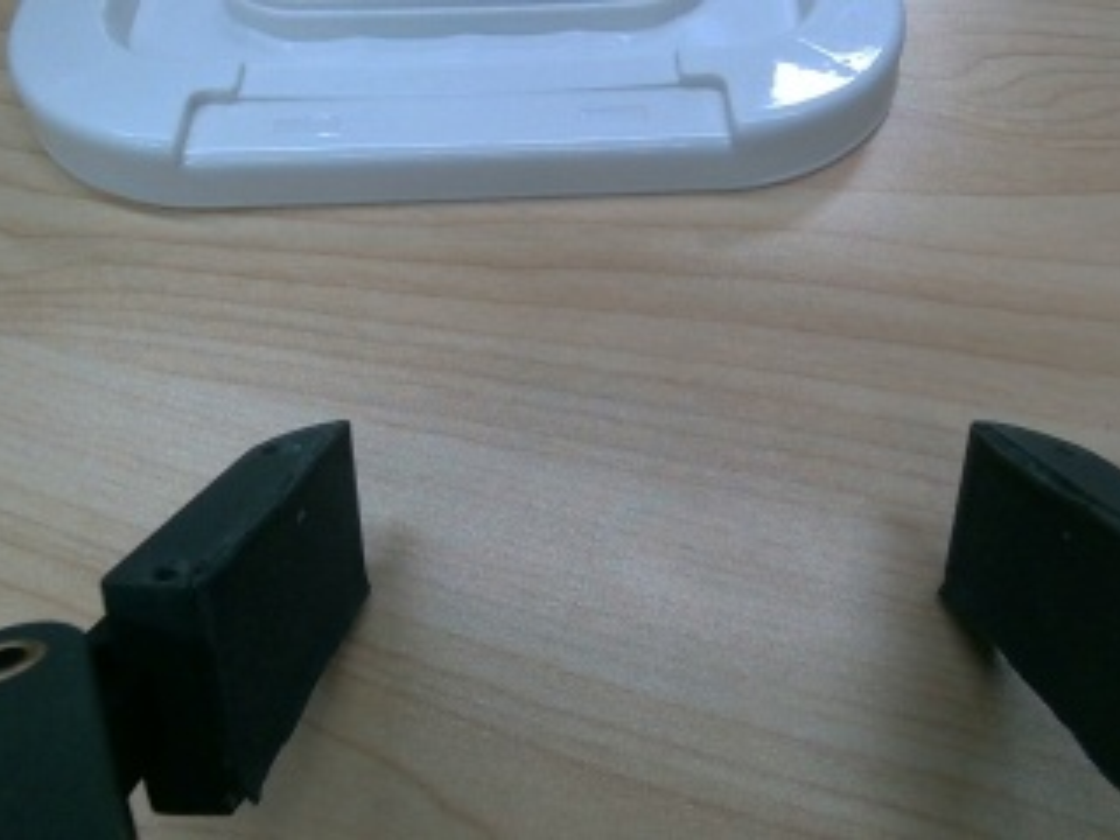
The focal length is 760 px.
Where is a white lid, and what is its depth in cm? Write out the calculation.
Pixel: (211, 103)
Edge pixels: (26, 103), (887, 103)
Span in the image = 887 - 26 = 861 px
Actual span ~ 15.2 cm
Depth = focal length * actual span / span in the image = 760 * 15.2 / 861 = 13.4 cm
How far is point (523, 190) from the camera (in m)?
0.134
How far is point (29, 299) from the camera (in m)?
0.125
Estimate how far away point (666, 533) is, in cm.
10.6
